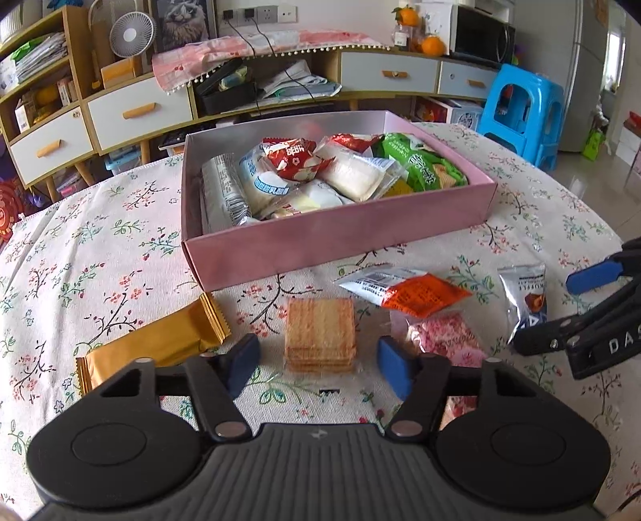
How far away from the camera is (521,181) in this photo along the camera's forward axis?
0.315 metres

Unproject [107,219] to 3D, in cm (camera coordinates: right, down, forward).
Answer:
(-21.9, -5.6, 25.3)

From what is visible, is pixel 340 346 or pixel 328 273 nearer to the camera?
pixel 340 346

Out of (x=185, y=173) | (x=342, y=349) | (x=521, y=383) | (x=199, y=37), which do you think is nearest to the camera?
(x=521, y=383)

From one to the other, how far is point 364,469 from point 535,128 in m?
1.406

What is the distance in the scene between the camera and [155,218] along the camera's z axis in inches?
9.82

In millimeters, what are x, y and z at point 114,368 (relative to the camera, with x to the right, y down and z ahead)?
(-114, 54, 133)

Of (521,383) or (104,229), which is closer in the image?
(521,383)

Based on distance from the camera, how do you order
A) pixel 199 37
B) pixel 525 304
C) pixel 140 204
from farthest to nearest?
pixel 199 37 > pixel 140 204 > pixel 525 304

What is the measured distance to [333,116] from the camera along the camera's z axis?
326 millimetres

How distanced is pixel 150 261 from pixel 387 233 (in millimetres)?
183

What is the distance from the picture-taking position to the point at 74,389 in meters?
0.131

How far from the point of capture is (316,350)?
0.138 meters

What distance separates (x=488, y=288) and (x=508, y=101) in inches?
63.69

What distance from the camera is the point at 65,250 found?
0.221 metres

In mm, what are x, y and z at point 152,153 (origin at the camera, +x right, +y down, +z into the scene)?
(-627, -454, 945)

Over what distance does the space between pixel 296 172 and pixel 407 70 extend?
1.118 meters

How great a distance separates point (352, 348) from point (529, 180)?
0.366 metres

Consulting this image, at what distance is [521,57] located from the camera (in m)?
1.002

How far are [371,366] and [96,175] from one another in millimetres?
1228

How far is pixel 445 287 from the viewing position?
153mm

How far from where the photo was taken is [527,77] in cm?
82.1

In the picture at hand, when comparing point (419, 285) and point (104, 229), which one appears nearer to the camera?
point (419, 285)
